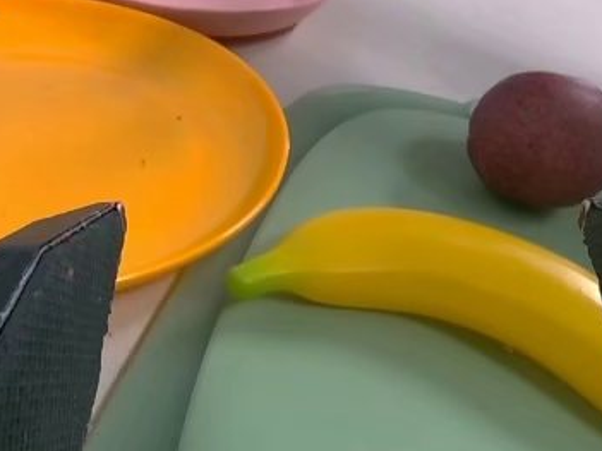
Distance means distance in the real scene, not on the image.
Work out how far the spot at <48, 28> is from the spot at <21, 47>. 1.8cm.
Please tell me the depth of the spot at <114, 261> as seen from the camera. 9.8cm.
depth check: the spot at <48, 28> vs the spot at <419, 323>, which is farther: The spot at <48, 28>.
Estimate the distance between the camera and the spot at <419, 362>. 21.8cm.
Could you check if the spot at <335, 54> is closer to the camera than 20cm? No.
